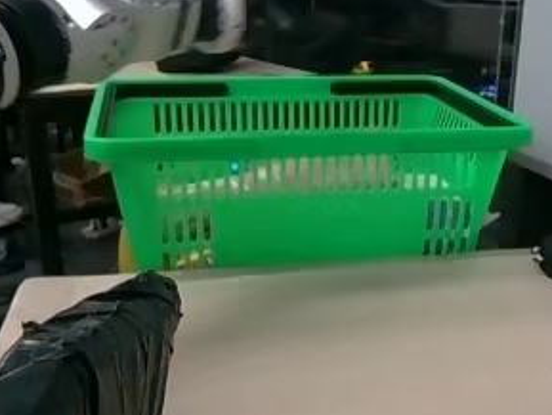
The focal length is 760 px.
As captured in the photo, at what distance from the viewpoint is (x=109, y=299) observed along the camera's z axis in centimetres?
9.3

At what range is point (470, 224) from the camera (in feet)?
2.256

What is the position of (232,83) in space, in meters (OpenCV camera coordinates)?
(-0.044, -0.130, 0.811)

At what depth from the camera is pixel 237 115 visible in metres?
0.825

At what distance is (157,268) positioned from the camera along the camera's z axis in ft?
2.112

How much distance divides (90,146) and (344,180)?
21.4cm

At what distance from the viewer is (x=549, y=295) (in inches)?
23.06

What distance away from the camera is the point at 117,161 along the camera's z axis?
55.4cm

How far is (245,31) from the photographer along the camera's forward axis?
0.617m

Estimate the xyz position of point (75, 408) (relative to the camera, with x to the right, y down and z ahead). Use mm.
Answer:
(-18, 18, 70)

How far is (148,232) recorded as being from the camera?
24.35 inches

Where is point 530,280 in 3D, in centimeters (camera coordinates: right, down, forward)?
(21.3, 6.1, 61.4)

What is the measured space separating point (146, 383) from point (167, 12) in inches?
18.86

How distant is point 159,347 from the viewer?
0.307ft
